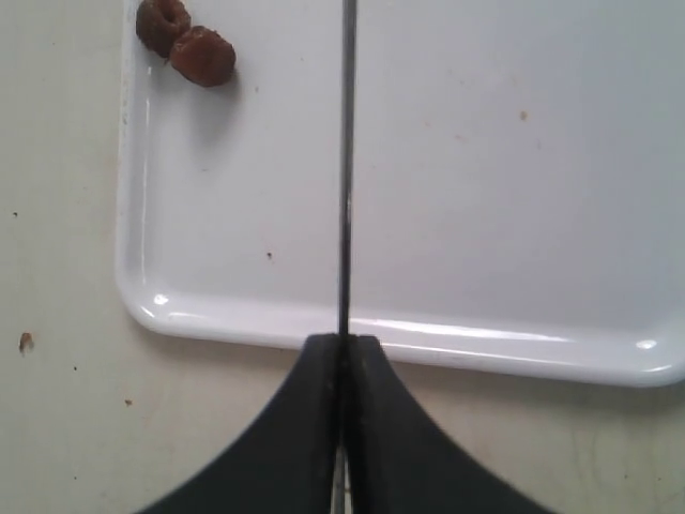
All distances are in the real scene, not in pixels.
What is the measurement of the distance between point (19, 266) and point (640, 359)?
0.978ft

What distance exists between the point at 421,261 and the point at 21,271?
0.21 metres

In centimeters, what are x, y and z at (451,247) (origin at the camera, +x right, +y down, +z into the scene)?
(4.7, 0.6, 22.6)

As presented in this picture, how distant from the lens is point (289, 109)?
0.798 ft

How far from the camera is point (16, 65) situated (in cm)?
28.3

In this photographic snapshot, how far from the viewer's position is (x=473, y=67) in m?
0.22

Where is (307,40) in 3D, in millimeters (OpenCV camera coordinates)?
(-15, -88, 241)

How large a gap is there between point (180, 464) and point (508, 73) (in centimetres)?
23.4

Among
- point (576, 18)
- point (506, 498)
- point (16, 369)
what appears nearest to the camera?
point (506, 498)

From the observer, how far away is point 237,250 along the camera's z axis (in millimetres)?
250

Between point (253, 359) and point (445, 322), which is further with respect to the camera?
point (253, 359)

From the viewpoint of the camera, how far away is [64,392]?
27.5 centimetres

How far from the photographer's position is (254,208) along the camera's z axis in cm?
24.8

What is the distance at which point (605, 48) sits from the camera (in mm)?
211

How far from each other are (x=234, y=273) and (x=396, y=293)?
0.08m

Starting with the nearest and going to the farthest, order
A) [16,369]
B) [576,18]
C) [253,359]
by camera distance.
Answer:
[576,18], [253,359], [16,369]

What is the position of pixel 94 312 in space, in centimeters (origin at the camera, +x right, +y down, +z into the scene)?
(-12.5, 4.0, 27.0)

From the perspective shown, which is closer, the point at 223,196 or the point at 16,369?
the point at 223,196

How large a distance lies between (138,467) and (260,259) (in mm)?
122

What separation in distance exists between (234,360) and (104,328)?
0.07 m

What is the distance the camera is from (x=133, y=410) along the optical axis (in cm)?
26.5

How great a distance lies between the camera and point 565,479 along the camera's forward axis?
215mm

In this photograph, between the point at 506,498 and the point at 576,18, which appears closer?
the point at 506,498
